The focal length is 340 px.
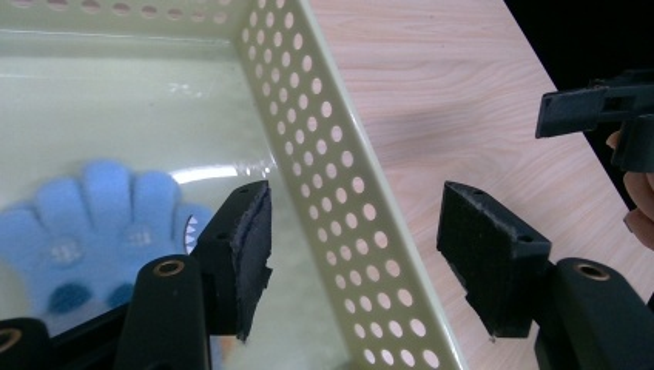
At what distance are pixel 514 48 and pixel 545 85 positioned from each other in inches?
3.03

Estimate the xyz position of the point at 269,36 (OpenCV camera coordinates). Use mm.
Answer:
(-37, -96, 214)

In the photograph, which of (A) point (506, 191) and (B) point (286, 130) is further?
(A) point (506, 191)

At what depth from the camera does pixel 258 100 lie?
0.239 metres

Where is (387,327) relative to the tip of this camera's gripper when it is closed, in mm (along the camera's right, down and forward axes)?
(23, 68, 63)

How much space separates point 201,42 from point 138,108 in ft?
0.237

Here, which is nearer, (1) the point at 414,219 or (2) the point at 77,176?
(2) the point at 77,176

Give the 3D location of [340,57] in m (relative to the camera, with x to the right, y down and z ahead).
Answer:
(0.012, -0.118, 0.310)

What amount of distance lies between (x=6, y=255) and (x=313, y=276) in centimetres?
15.1

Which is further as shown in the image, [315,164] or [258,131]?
[258,131]

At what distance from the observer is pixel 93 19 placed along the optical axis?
19.4 centimetres

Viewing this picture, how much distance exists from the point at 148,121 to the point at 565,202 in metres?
0.467

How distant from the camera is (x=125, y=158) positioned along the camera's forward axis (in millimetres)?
189

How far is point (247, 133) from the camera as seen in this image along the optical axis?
9.16 inches

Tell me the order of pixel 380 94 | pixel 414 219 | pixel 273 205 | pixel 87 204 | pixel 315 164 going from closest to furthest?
pixel 87 204
pixel 315 164
pixel 273 205
pixel 414 219
pixel 380 94

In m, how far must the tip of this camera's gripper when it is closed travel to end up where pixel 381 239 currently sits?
0.062

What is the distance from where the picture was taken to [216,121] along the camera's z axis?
224 mm

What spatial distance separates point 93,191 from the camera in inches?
6.25

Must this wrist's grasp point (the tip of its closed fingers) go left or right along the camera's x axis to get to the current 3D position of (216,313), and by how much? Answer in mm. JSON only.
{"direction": "left", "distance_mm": 33}

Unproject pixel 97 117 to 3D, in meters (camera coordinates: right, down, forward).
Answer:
(-0.130, -0.038, 0.188)

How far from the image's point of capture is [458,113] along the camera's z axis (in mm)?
374

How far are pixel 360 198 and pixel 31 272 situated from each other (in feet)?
0.482

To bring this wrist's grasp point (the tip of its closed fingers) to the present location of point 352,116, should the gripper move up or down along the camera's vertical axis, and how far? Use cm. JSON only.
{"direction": "up", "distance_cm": 4.3}

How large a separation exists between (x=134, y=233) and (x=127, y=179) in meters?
0.031

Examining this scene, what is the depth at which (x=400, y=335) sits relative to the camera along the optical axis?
17.1 cm

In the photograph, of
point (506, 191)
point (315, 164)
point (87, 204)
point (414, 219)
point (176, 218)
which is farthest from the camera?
point (506, 191)

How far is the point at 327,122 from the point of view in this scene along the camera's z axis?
186 millimetres
